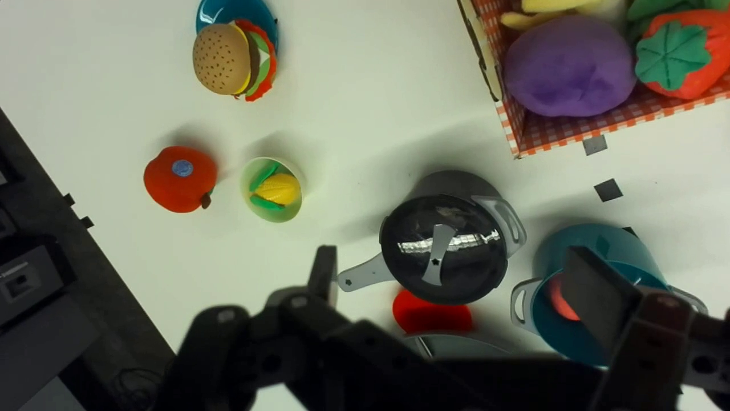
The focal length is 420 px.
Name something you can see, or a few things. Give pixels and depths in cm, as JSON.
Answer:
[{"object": "grey handle", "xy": [438, 257], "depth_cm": 36.5}, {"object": "lid", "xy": [470, 259], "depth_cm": 36.1}]

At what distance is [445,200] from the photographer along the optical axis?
351 millimetres

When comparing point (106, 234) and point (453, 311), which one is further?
point (106, 234)

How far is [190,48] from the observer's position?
46.5 cm

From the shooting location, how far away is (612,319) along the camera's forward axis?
128 millimetres

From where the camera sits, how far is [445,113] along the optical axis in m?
0.41

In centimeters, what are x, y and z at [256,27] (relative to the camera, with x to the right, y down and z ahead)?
(-10.9, -17.7, 41.4)

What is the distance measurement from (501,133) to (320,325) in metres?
0.34

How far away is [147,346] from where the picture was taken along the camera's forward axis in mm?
2097

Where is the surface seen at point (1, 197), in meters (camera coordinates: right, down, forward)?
(-1.678, -0.042, 1.925)

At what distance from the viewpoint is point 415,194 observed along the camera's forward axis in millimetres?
374

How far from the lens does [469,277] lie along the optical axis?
1.206ft

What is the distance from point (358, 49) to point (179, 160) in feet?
0.78

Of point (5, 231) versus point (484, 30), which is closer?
point (484, 30)

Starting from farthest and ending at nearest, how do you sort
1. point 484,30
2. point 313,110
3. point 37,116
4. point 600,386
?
point 37,116, point 313,110, point 484,30, point 600,386

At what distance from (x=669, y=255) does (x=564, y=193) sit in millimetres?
113

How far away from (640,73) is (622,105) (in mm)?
28

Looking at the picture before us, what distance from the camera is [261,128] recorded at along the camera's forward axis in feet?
1.57
